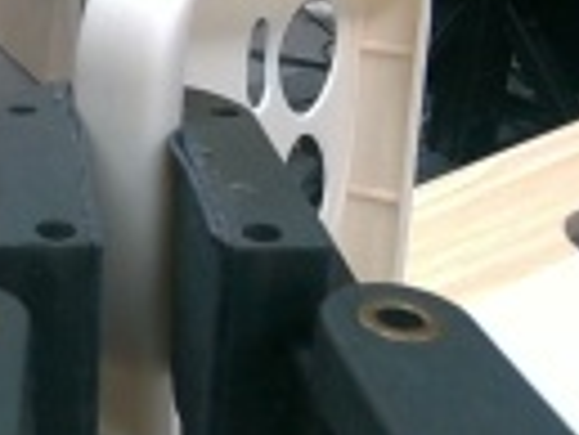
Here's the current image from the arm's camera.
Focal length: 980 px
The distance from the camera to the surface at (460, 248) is 53.3 cm.
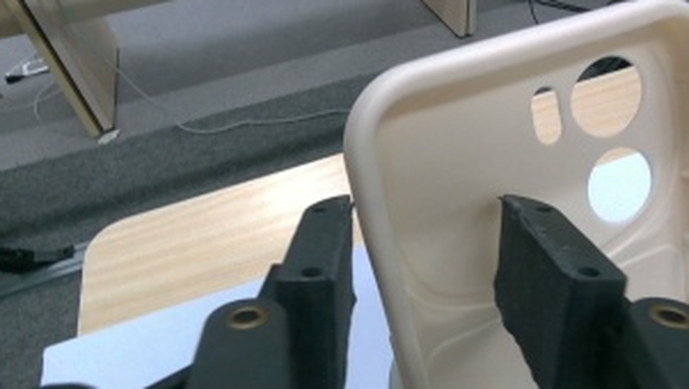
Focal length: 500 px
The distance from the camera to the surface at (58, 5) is 135.9 cm.
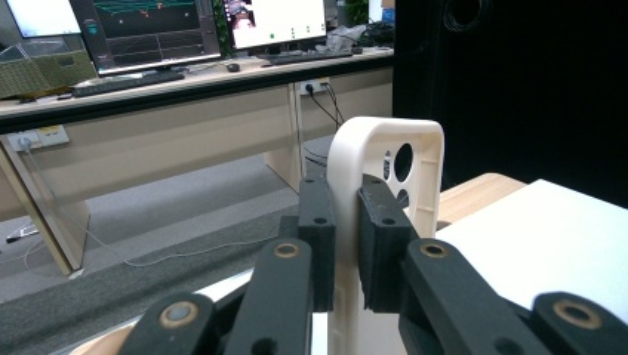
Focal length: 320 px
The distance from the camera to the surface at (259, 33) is 183.1 cm.
